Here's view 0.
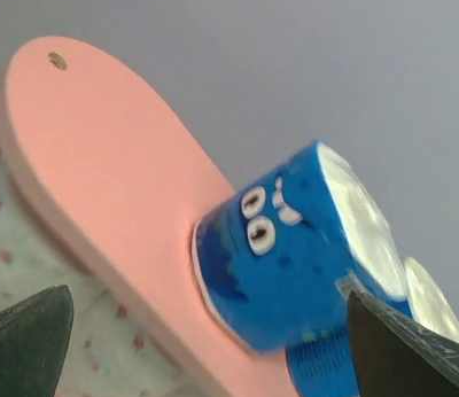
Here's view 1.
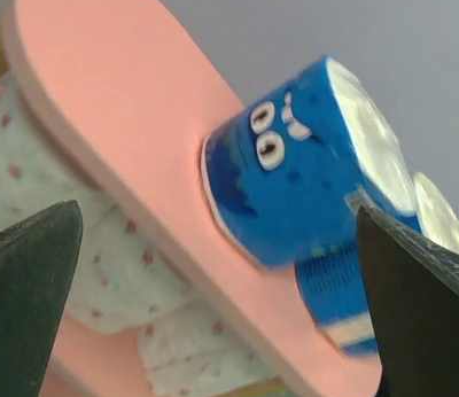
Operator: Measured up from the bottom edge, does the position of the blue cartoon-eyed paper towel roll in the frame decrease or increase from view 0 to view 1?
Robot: increase
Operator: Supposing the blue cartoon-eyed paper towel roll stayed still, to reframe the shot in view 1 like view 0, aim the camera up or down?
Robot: up
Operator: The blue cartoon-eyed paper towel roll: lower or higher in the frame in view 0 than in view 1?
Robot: lower
